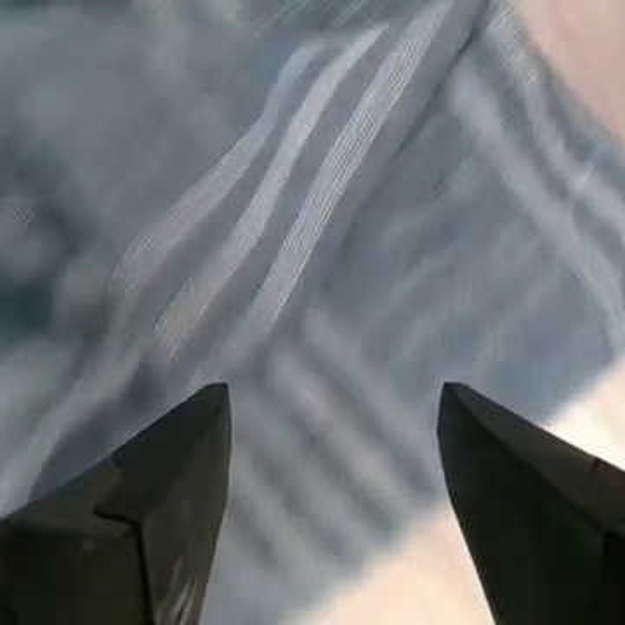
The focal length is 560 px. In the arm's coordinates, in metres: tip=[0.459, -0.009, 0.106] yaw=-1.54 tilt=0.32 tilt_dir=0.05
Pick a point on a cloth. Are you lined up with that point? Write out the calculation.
Cloth: pixel (87, 207)
Where the gripper would land: (313, 360)
Gap right in the image ≈ -0.073 m
Gap up in the image ≈ 0.049 m
Image right, in the arm's axes = (cos(yaw), sin(yaw)) = (cos(-1.54), sin(-1.54)) = (0.031, -1.000)
Image up, in the arm's axes = (-sin(yaw), cos(yaw)) = (1.000, 0.031)
Move = gap right × image right + gap up × image up = -0.073 × (0.031, -1.000) + 0.049 × (1.000, 0.031) = (0.047, 0.075) m
Target = tip + move = (0.459, -0.009) + (0.047, 0.075) = (0.506, 0.066) m
Distance to move = √(0.047² + 0.075²) = 0.089 m
Lined up (within 0.02 m)? 0.089 ≥ 0.02, so no
